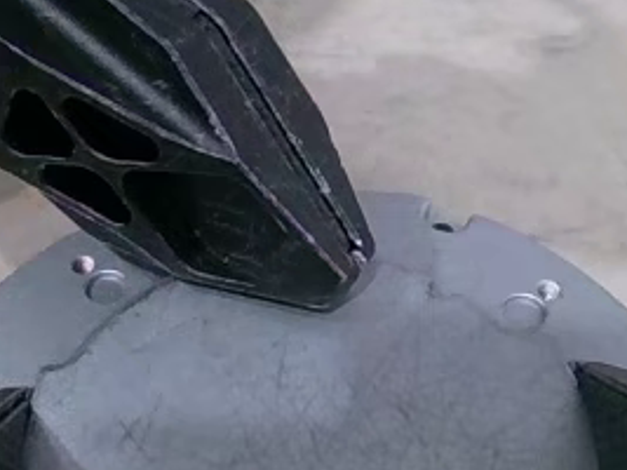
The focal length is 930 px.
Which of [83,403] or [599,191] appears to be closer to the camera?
[83,403]

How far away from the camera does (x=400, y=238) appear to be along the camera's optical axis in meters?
0.117

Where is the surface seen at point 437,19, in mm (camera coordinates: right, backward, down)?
(25, -198, -43)

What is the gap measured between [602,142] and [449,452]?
92mm

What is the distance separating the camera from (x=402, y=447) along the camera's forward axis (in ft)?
0.320

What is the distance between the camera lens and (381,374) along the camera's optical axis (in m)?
0.103

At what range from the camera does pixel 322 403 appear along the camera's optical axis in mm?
100

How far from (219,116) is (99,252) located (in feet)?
0.087

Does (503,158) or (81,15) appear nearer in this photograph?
(81,15)

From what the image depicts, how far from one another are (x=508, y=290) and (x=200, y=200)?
3.9cm

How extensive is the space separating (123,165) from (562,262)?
56mm

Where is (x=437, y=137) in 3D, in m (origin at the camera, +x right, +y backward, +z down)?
(0.022, -0.170, -0.017)

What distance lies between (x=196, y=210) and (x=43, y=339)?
0.023m

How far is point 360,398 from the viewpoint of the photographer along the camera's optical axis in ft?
0.331

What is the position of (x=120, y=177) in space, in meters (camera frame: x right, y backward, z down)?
(-0.021, -0.103, -0.006)

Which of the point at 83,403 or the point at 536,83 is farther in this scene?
the point at 536,83

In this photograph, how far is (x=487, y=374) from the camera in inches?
4.11

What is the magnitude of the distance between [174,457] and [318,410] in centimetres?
1.6

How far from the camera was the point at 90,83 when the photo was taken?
0.313 feet

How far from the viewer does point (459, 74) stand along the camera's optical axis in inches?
7.30

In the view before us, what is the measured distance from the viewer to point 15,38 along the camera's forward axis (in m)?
0.094
